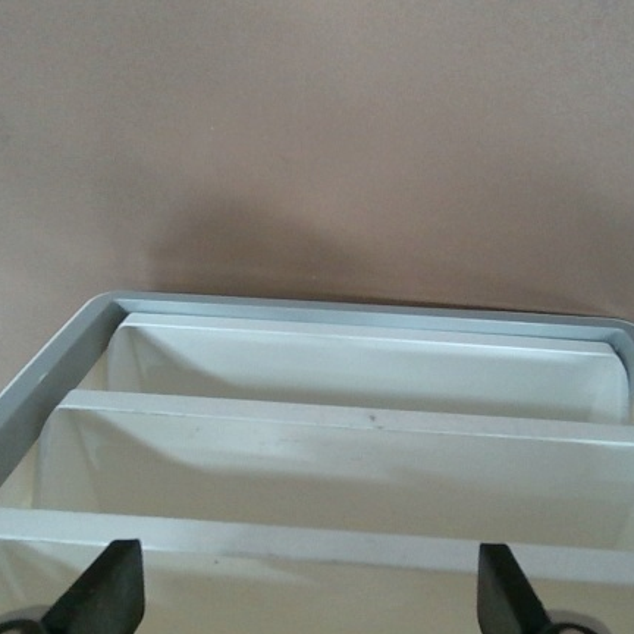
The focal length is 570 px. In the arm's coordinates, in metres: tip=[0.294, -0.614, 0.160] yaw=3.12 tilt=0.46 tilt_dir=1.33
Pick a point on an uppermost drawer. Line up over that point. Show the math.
Uppermost drawer: at (358, 546)
Going straight down, the gripper lands at: (314, 559)
Gap right in the picture ~ 0.013 m
Gap up in the picture ~ 0.000 m
Picture right, in the arm's axes = (cos(yaw), sin(yaw)) = (cos(3.12), sin(3.12)) = (-1.000, 0.022)
Picture up, in the arm's axes = (-sin(yaw), cos(yaw)) = (-0.022, -1.000)
Move = gap right * picture right + gap up * picture up = 0.013 * (-1.000, 0.022) + 0.000 * (-0.022, -1.000) = (-0.013, 0.000) m
Target = tip + move = (0.294, -0.614) + (-0.013, 0.000) = (0.281, -0.614) m
Distance to move = sqrt((-0.013)**2 + 0.000**2) = 0.013 m
Lined up before moving (within 0.02 m)? 0.013 < 0.02, so yes
